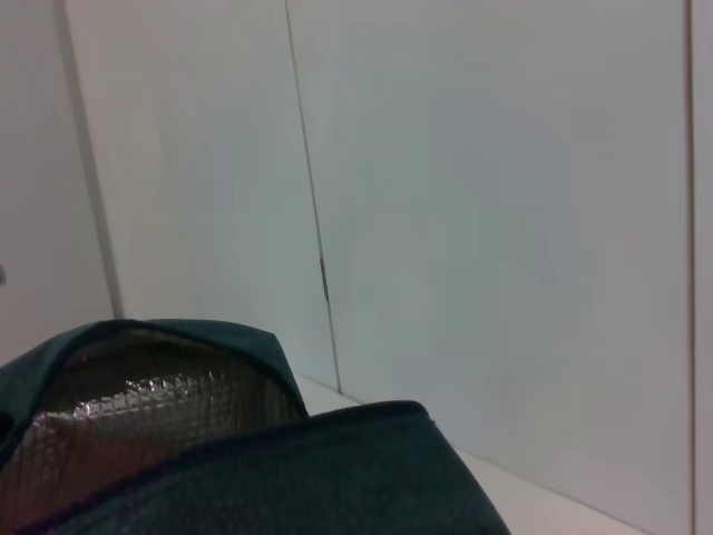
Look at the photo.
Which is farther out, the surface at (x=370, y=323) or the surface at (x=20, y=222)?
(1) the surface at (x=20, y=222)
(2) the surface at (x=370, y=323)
1
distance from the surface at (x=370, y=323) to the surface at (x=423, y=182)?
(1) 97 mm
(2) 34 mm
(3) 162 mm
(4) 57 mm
3
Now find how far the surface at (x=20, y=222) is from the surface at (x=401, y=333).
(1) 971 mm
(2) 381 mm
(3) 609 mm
1
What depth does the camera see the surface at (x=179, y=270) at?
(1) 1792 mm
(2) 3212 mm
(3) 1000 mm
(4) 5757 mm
3
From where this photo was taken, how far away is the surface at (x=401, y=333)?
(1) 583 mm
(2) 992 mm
1
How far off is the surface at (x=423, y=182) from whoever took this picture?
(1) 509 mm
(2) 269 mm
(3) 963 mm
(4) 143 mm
1
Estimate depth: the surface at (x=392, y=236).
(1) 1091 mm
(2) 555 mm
2
